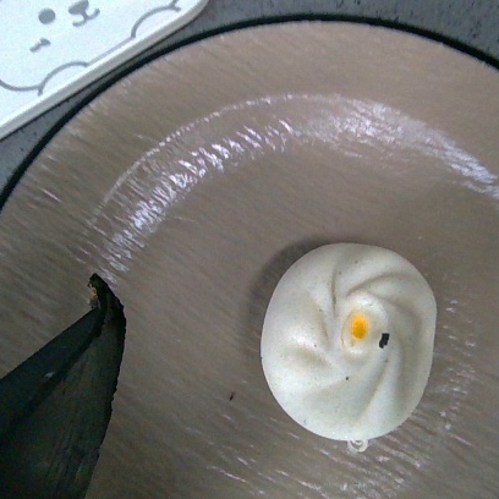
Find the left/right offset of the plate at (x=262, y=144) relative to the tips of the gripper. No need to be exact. left: 14 mm
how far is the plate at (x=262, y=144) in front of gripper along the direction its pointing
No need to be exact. 99 mm
